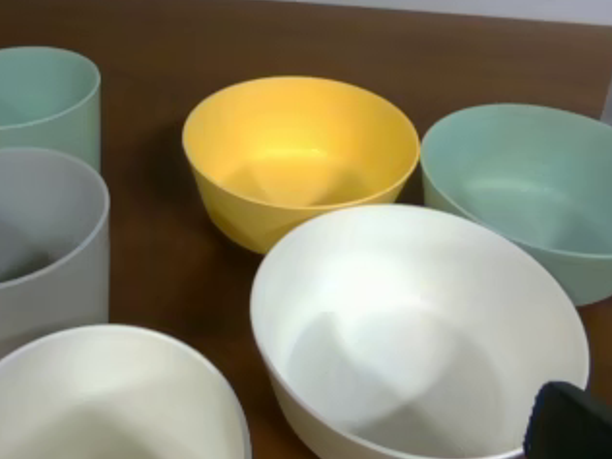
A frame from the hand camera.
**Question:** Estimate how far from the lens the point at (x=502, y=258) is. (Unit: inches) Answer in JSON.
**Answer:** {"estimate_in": 10.3}

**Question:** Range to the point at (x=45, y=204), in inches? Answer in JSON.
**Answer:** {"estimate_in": 9.6}

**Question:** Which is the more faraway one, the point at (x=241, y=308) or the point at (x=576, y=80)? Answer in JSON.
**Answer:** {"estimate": "point at (x=576, y=80)"}

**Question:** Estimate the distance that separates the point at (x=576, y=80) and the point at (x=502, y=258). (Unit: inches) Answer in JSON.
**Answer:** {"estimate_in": 11.0}

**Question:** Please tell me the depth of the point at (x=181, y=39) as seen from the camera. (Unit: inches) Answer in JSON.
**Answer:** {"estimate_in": 19.9}

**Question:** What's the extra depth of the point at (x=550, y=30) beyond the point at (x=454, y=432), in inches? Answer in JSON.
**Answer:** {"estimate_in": 11.8}

